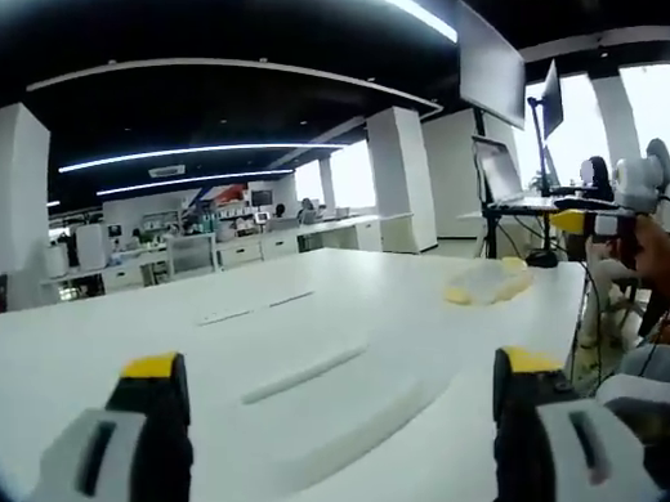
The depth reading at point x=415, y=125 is 15ft.
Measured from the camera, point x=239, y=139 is 15ft away.
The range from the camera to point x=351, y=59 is 9ft.
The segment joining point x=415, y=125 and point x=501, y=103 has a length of 14ft.
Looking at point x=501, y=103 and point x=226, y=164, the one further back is point x=226, y=164.
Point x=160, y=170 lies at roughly 15ft from the camera.
